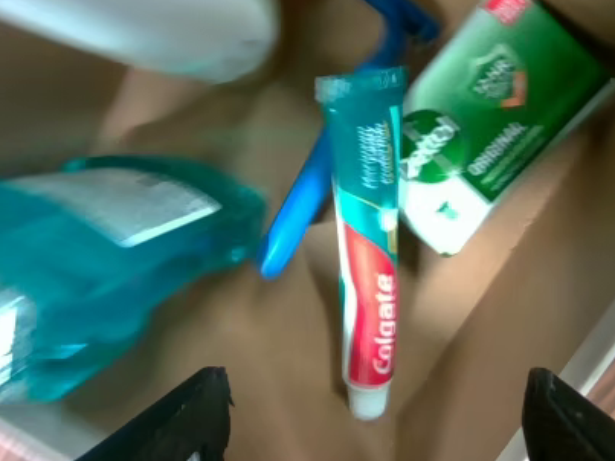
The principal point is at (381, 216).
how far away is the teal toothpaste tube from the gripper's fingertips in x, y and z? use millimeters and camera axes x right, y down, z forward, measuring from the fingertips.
(-5, -68, 48)

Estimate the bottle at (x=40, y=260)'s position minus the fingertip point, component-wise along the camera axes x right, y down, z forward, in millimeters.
(-65, -25, 1)

